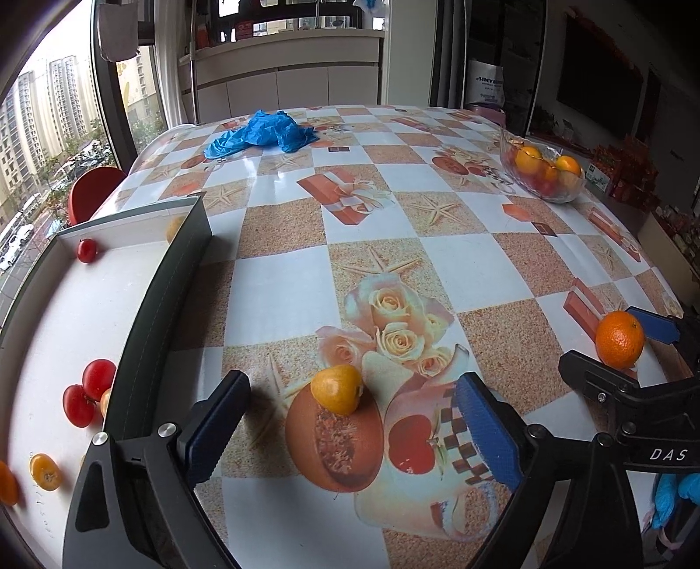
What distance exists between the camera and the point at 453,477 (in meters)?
0.089

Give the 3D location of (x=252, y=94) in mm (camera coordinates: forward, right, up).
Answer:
(1104, -560, 1139)

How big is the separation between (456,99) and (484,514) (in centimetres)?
175.7

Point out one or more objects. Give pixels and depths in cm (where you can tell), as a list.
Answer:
- red chair (90, 193)
- chequered desk (280, 285): 15.4 cm
- crumpled blue plastic glove (263, 131): 28.5 cm

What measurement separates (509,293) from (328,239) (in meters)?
0.125

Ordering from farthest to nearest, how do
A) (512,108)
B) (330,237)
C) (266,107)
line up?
(512,108) → (266,107) → (330,237)

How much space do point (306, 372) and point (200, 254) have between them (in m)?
0.118

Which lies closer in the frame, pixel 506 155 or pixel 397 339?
pixel 397 339

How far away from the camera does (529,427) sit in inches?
2.39

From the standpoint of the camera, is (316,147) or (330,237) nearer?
(330,237)

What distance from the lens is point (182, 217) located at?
162 millimetres

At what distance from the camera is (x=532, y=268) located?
16.7 cm

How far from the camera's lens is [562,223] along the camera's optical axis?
0.215 m

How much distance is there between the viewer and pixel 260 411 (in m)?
0.107

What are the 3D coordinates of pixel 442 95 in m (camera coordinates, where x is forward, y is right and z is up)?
(1.163, 0.512, 1.173)

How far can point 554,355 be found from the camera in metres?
0.122

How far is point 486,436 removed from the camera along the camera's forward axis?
0.240 feet

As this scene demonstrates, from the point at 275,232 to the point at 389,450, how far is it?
0.522 ft
